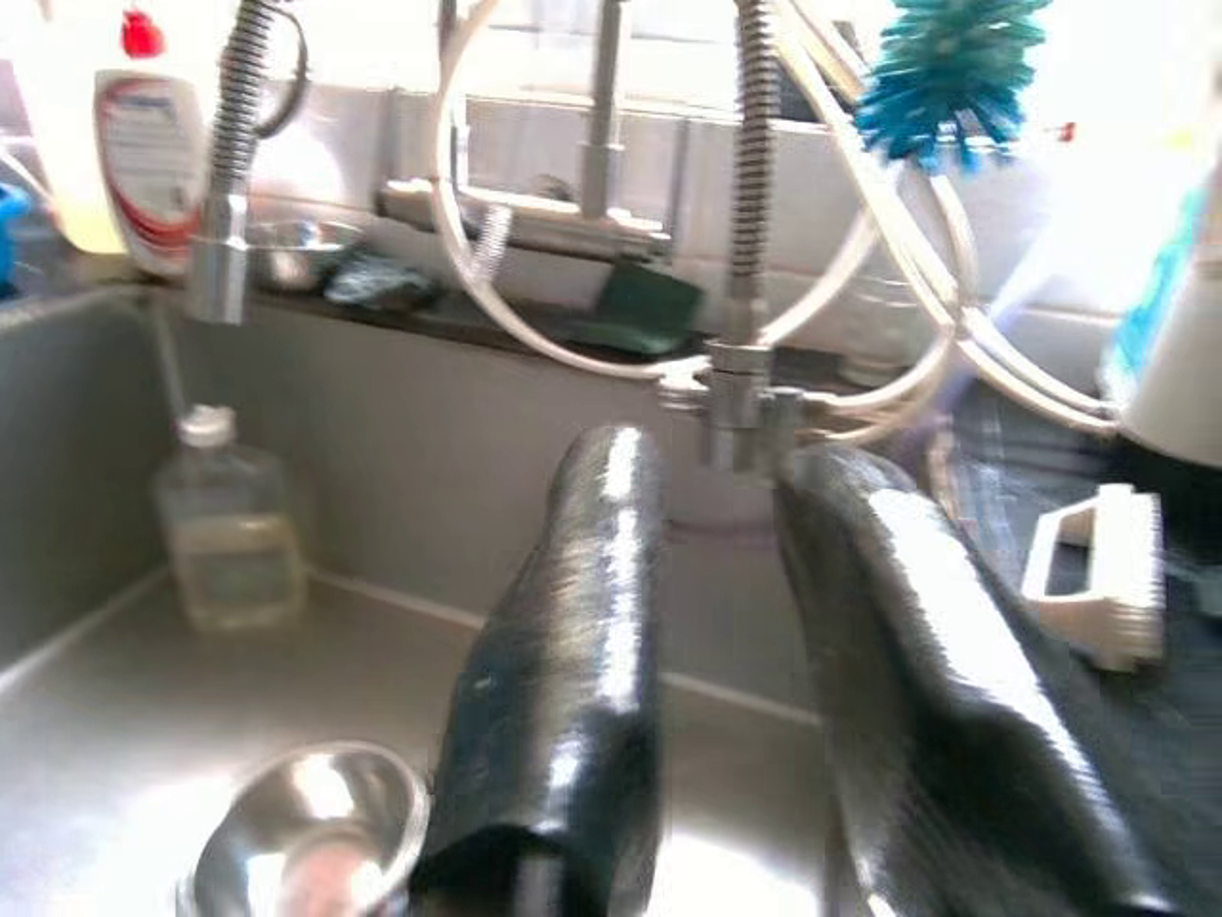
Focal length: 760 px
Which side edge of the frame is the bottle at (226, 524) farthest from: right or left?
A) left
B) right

B

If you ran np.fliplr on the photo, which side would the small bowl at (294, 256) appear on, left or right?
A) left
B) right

B

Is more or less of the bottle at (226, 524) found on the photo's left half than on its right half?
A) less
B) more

B

